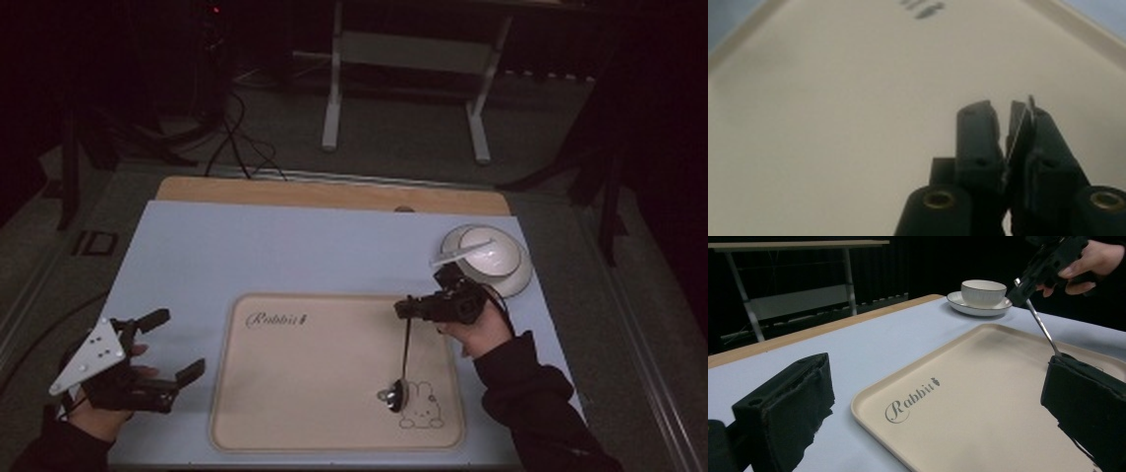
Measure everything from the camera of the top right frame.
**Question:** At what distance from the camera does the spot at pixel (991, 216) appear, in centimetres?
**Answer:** 7.7 cm.

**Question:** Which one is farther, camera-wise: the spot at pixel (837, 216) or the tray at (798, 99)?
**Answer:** The tray at (798, 99).

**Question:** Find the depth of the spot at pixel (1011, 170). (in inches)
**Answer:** 3.3 in.

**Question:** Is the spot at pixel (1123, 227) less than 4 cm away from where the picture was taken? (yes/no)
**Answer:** No.

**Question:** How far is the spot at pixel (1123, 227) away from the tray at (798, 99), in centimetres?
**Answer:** 26.0 cm.

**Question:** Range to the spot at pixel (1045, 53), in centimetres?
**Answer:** 21.7 cm.

